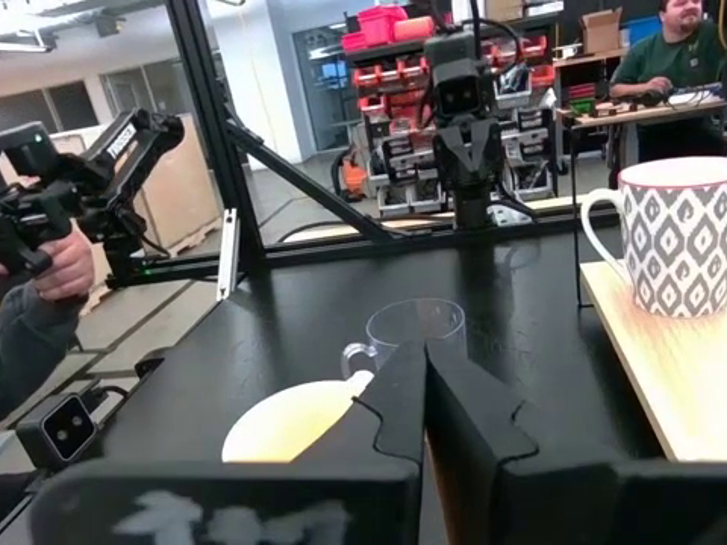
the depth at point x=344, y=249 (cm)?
About 68.5cm.
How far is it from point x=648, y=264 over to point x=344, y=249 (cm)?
About 41.4cm.
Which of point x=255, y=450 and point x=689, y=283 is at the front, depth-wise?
Point x=255, y=450.
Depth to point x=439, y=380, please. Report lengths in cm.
About 8.7cm.
